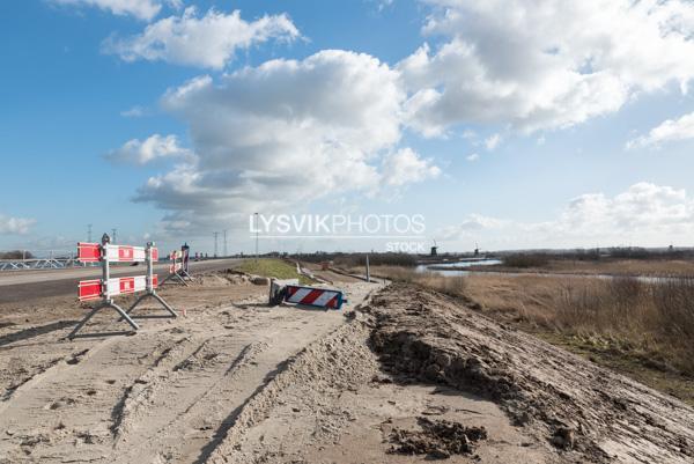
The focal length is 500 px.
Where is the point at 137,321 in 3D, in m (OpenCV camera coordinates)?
(-4.21, 1.79, 10.06)

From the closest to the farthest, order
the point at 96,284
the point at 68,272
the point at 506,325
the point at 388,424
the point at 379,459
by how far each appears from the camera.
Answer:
the point at 379,459
the point at 388,424
the point at 96,284
the point at 506,325
the point at 68,272

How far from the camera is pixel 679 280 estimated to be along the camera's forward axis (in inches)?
681

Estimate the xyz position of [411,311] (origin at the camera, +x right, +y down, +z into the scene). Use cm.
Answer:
(162, 201, 1262)

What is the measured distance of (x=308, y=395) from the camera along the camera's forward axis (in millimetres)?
5371

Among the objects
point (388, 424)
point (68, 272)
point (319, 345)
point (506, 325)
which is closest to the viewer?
point (388, 424)

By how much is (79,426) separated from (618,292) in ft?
65.2

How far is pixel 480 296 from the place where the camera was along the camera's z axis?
87.4 ft

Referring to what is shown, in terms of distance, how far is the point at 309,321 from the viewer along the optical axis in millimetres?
10242

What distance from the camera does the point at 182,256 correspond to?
73.7 ft

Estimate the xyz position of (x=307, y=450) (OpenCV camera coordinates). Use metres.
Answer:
(-0.32, 1.76, 4.05)

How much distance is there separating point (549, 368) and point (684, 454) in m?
3.39

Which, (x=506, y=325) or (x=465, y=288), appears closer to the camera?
(x=506, y=325)

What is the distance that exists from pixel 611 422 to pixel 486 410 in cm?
165

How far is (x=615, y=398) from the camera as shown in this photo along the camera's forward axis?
7.12m

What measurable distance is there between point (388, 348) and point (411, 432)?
3.29 metres

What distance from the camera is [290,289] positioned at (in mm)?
13148

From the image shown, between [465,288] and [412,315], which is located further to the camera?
[465,288]

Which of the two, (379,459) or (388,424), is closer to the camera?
(379,459)

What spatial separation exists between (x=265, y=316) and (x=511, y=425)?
6.85 meters

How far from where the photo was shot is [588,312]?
18375 mm

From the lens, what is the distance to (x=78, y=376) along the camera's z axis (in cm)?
602

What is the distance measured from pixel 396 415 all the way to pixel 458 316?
9.96 metres
